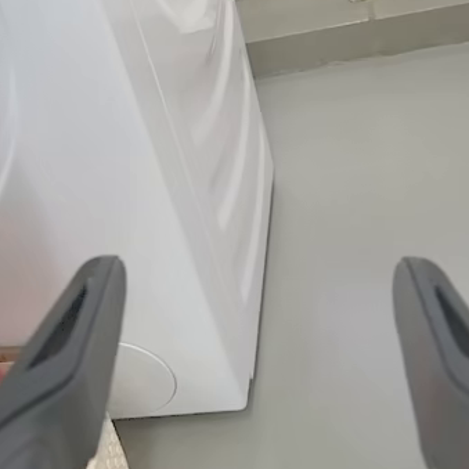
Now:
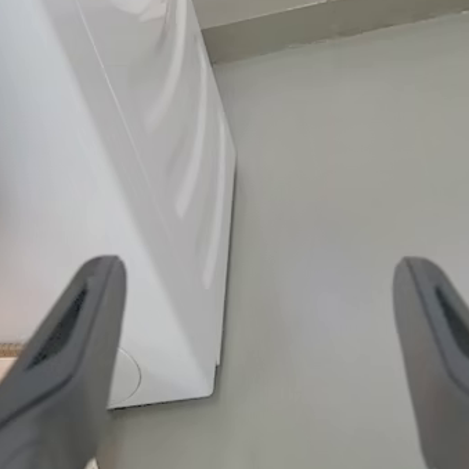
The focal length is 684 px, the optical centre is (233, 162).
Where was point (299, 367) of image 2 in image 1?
[333, 385]
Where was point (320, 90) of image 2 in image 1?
[359, 108]
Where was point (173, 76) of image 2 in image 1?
[220, 89]
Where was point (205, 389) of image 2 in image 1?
[240, 402]
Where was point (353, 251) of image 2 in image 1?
[390, 271]
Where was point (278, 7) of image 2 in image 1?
[320, 24]
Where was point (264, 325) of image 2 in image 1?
[299, 342]
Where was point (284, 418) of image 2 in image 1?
[317, 436]
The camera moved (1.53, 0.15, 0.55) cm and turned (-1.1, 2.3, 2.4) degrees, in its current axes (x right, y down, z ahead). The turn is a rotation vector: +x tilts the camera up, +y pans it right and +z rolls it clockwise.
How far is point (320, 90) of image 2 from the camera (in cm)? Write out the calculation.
Same point in image 1: (359, 108)
Lens distortion: small
Without the rotation = (359, 108) rotated by (1.1, -2.3, -2.4) degrees = (328, 91)
Parallax in x = 328 − 320 = 8 px, too small to triangulate
Depth by eye ≈ 106.6 cm
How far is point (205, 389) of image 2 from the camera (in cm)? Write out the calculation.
Same point in image 1: (240, 402)
Lens distortion: small
Without the rotation = (240, 402) rotated by (1.1, -2.3, -2.4) degrees = (222, 387)
Parallax in x = 222 − 205 = 17 px
Pixels from centre = 222 − 233 = -11 px
Depth = (focal length × move right − pixels from centre × move ahead) / parallax = (684 × 1.53 − (-11) × 0.55) / 17 = (1046.52 − (-6.05)) / 17 = 1052.57 / 17 = 61.9 cm
